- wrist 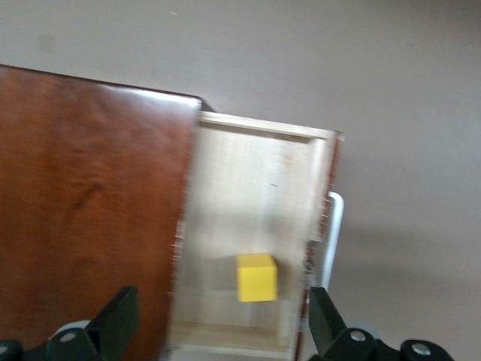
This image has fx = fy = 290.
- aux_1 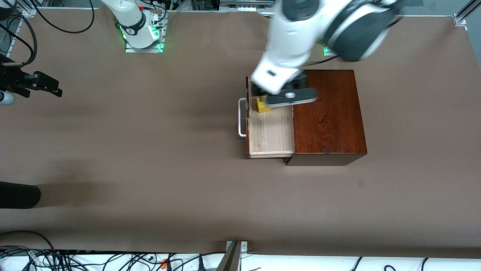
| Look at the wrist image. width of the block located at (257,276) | 2.2 in |
